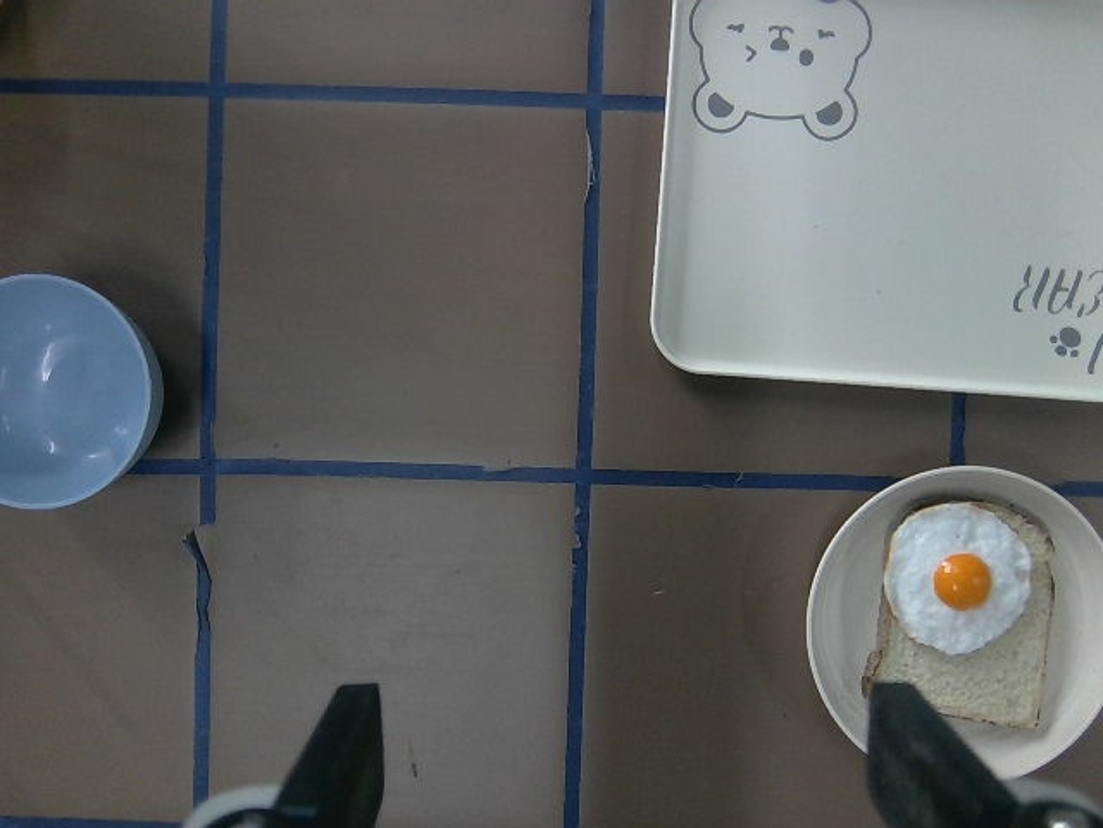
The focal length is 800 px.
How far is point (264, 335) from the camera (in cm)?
51.0
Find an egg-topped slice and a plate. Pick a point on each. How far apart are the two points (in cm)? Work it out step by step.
Egg-topped slice: pixel (959, 564), depth ≈ 48.2 cm
Plate: pixel (845, 599), depth ≈ 50.8 cm
Gap across the image ≈ 6.6 cm
Depth gap = 50.8 − 48.2 = 2.6 cm
Total distance = √(gap across the image² + depth gap²) = √(6.6² + 2.6²) = 7.1 cm
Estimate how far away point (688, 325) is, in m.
0.509
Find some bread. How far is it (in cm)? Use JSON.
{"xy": [990, 685], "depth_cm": 49.8}
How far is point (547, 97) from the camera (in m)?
0.508
